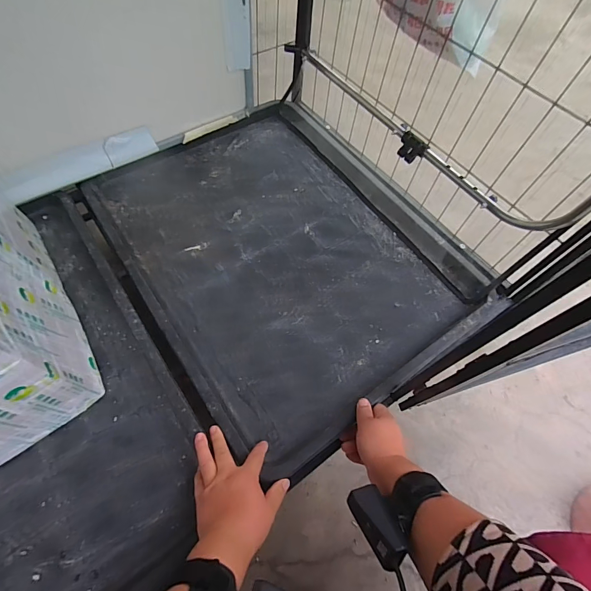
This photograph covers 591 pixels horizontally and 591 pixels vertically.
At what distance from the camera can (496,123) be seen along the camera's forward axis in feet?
1.696

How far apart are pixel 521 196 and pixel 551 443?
0.488 metres

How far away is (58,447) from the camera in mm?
486

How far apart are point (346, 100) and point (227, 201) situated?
0.334m

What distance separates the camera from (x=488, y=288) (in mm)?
621

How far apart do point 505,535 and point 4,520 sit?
0.571m

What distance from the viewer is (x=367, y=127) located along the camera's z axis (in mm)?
730

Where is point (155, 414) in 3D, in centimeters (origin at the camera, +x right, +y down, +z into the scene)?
(-20.7, 17.5, 51.6)

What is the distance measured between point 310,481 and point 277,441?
17.2cm

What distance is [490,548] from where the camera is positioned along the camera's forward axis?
0.292m

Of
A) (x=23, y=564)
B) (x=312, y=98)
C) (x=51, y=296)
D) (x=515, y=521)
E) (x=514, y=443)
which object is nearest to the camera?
(x=23, y=564)

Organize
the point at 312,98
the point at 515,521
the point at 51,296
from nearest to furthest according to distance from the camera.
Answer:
1. the point at 51,296
2. the point at 515,521
3. the point at 312,98

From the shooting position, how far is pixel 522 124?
0.491m

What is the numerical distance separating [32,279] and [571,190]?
76.1 cm

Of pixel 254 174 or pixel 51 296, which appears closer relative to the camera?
pixel 51 296

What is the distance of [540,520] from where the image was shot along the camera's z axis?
62.6 cm

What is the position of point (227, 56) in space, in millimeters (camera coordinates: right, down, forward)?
(-132, -461, 664)

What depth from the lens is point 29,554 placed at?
431mm

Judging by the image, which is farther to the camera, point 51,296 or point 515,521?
point 515,521

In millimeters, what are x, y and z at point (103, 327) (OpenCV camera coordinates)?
(-317, 52, 574)

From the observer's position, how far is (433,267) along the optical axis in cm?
66.8

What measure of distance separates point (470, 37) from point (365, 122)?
0.789 feet

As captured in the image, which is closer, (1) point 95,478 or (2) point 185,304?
(1) point 95,478
